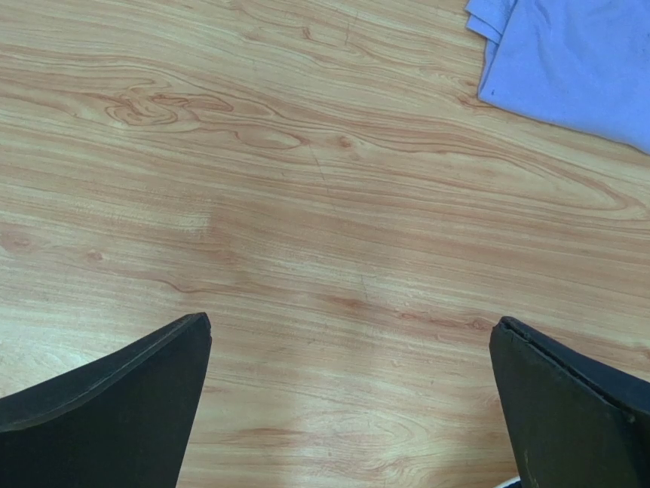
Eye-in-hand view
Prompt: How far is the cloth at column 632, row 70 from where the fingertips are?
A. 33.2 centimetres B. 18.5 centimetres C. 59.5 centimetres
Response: A.

